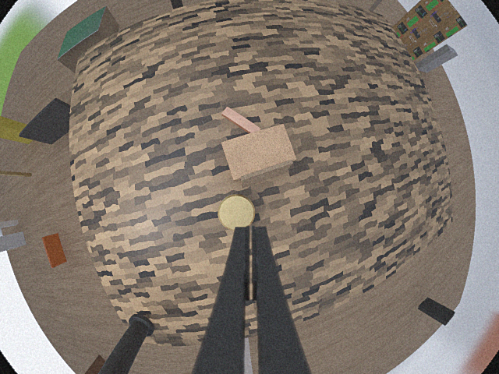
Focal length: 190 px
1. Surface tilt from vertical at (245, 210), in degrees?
90
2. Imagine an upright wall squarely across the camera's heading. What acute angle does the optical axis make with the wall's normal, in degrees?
86
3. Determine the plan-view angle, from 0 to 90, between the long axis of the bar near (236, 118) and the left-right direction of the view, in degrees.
35
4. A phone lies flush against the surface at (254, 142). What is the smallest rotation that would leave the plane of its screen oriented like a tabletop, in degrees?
0
